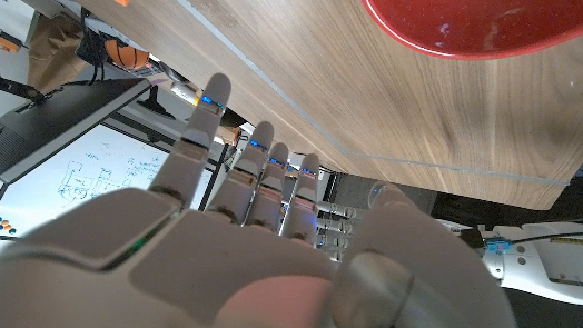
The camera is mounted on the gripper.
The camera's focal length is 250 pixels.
Of the point at [183, 26] and the bowl located at [500, 15], which one is farther from the camera?
the point at [183, 26]
What's the as-the-crow-flies distance from the point at [209, 30] to the point at [294, 112], in centimeters?
24.3 centimetres
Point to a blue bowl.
not in this picture
